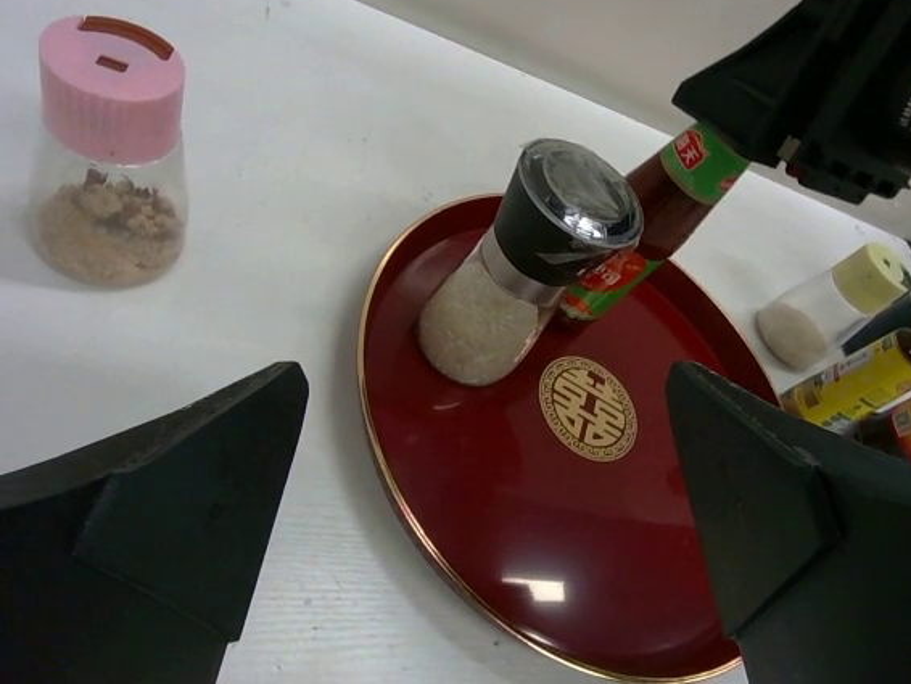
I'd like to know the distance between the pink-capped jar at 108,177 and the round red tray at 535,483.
24.2 cm or so.

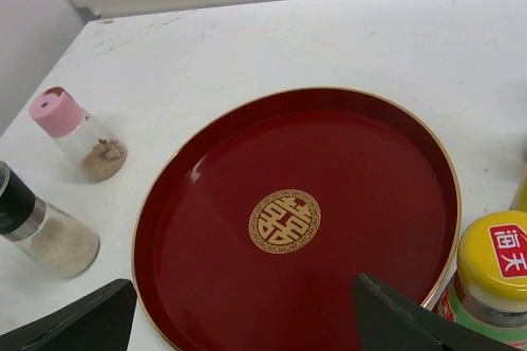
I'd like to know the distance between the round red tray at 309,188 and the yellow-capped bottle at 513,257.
27.9 cm or so.

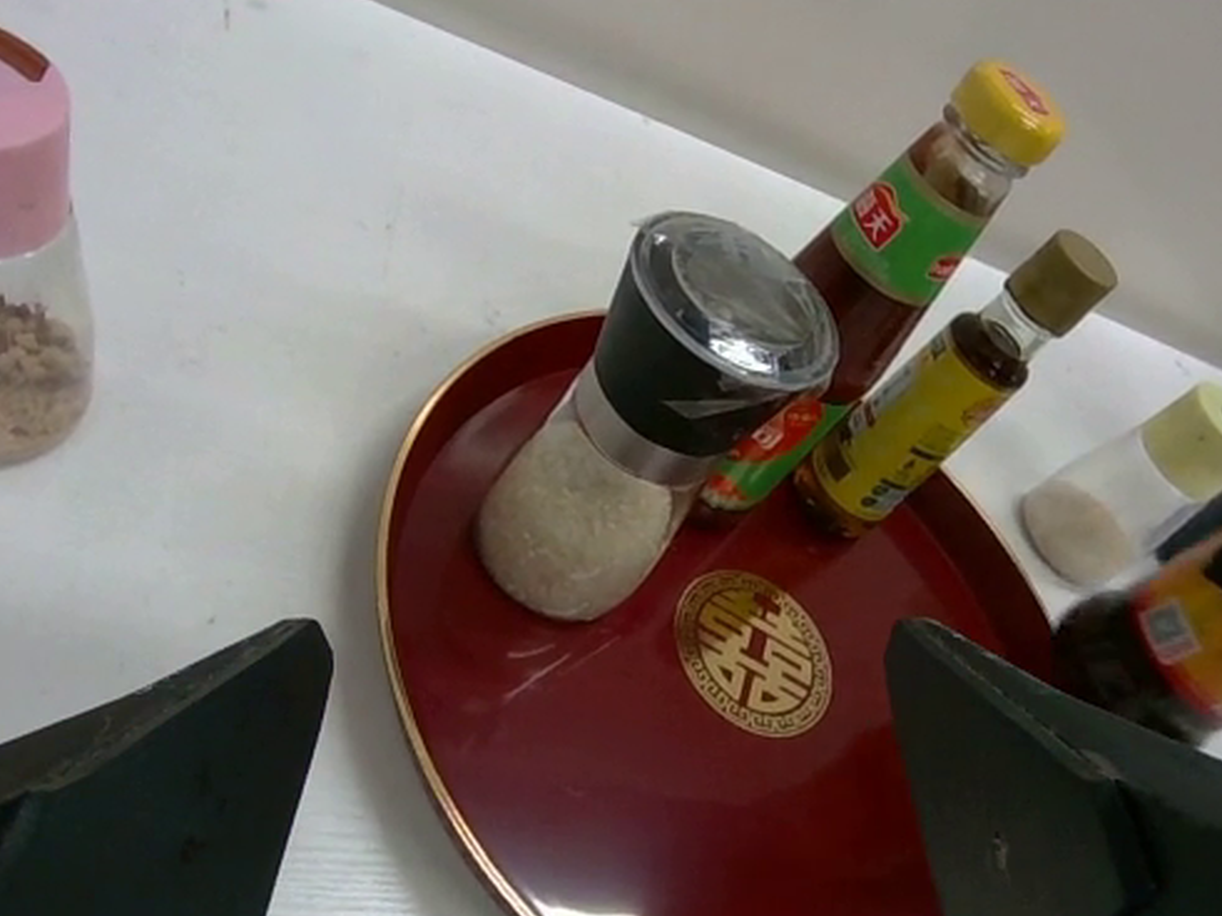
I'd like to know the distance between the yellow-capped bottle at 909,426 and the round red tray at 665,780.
16.8 cm or so.

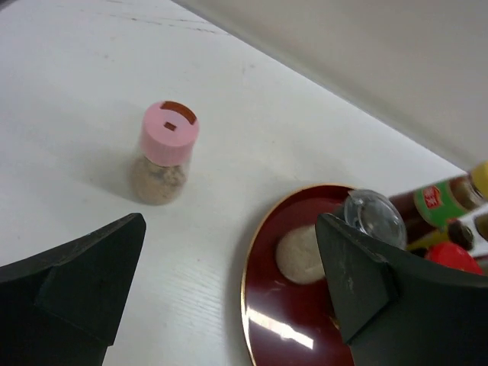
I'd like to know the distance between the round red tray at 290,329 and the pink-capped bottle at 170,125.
24.1 cm or so.

